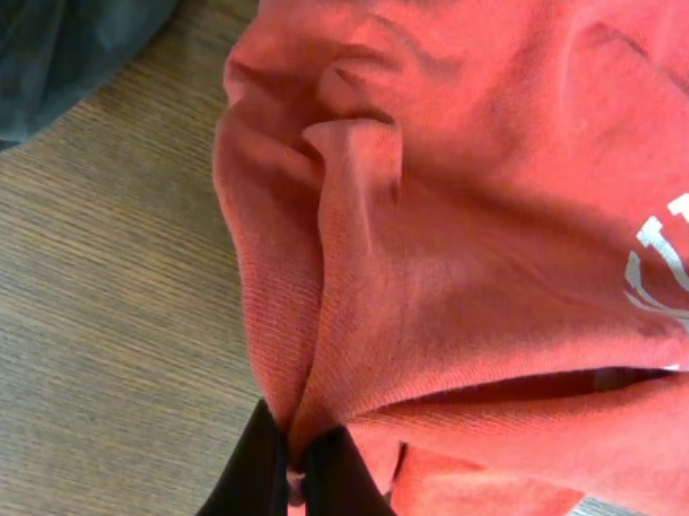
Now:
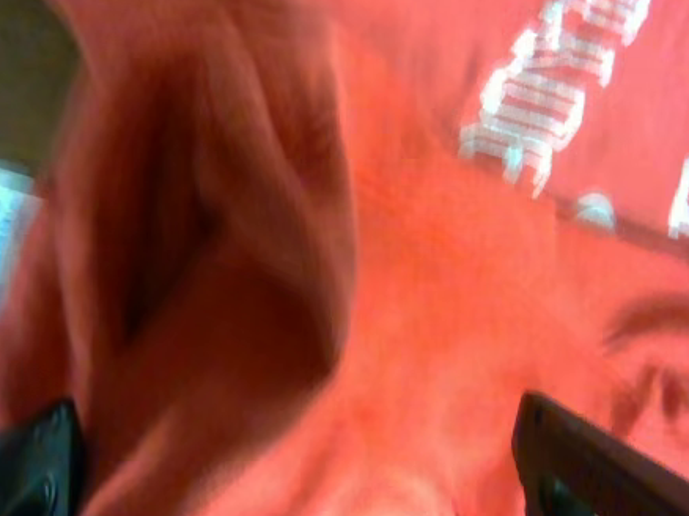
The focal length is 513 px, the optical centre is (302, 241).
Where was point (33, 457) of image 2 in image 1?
on the gripper
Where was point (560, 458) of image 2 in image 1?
on the gripper
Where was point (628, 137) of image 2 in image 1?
out of view
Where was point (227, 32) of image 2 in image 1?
out of view
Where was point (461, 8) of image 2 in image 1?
out of view
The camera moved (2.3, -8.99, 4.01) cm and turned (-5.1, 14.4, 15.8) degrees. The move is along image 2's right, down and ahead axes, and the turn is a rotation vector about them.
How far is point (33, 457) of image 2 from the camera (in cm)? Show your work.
Match in image 1: it moves with the camera, so can't triangulate
Depth by eye ≈ 7.9 cm
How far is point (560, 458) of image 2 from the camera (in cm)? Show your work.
Match in image 1: it moves with the camera, so can't triangulate
Depth by eye ≈ 7.9 cm
